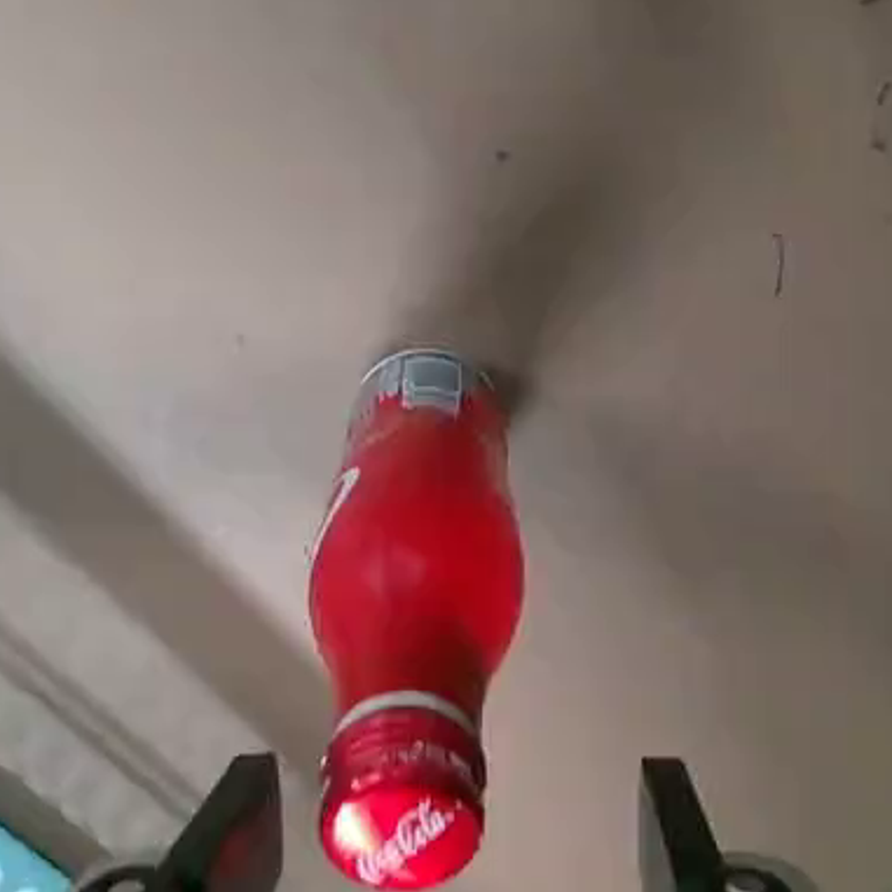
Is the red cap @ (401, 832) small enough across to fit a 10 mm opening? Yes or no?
No.

